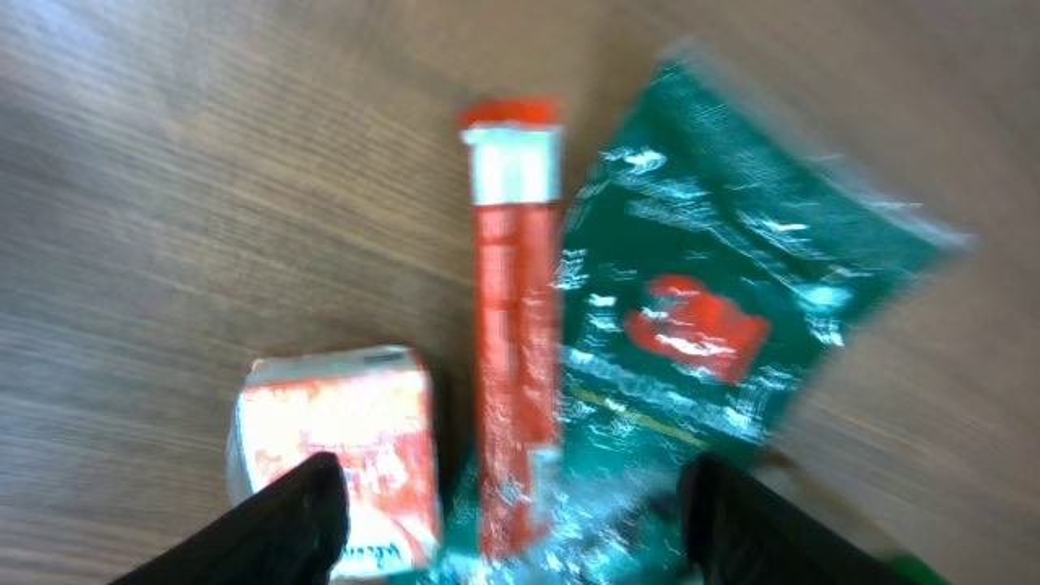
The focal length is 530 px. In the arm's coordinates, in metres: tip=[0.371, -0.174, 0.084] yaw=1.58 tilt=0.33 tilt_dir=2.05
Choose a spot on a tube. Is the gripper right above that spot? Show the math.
Tube: pixel (512, 293)
Spot straight below the gripper: (437, 310)
Gap right in the image ≈ 0.020 m
Gap up in the image ≈ 0.011 m
Image right, in the arm's axes = (cos(yaw), sin(yaw)) = (cos(1.58), sin(1.58)) = (-0.009, 1.000)
Image up, in the arm's axes = (-sin(yaw), cos(yaw)) = (-1.000, -0.009)
Move = gap right × image right + gap up × image up = 0.020 × (-0.009, 1.000) + 0.011 × (-1.000, -0.009) = (-0.011, 0.020) m
Target = tip + move = (0.371, -0.174) + (-0.011, 0.020) = (0.360, -0.154) m
Length of the move = √((-0.011)² + 0.020²) = 0.023 m
Lined up (within 0.02 m)? 0.023 ≥ 0.02, so no
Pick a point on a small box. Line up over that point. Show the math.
Small box: pixel (333, 429)
Spot straight below the gripper: (437, 310)
Gap right in the image ≈ -0.036 m
Gap up in the image ≈ -0.026 m
Image right, in the arm's axes = (cos(yaw), sin(yaw)) = (cos(1.58), sin(1.58)) = (-0.009, 1.000)
Image up, in the arm's axes = (-sin(yaw), cos(yaw)) = (-1.000, -0.009)
Move = gap right × image right + gap up × image up = -0.036 × (-0.009, 1.000) + (-0.026) × (-1.000, -0.009) = (0.026, -0.036) m
Target = tip + move = (0.371, -0.174) + (0.026, -0.036) = (0.397, -0.210) m
Length of the move = √(0.026² + (-0.036)²) = 0.044 m
Already lined up (within 0.02 m)? 0.044 ≥ 0.02, so no
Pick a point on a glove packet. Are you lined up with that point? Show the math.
Glove packet: pixel (732, 309)
Spot straight below the gripper: (437, 310)
Gap right in the image ≈ 0.105 m
Gap up in the image ≈ -0.003 m
Image right, in the arm's axes = (cos(yaw), sin(yaw)) = (cos(1.58), sin(1.58)) = (-0.009, 1.000)
Image up, in the arm's axes = (-sin(yaw), cos(yaw)) = (-1.000, -0.009)
Move = gap right × image right + gap up × image up = 0.105 × (-0.009, 1.000) + (-0.003) × (-1.000, -0.009) = (0.002, 0.105) m
Target = tip + move = (0.371, -0.174) + (0.002, 0.105) = (0.373, -0.069) m
Length of the move = √(0.002² + 0.105²) = 0.105 m
Lined up (within 0.02 m)? 0.105 ≥ 0.02, so no
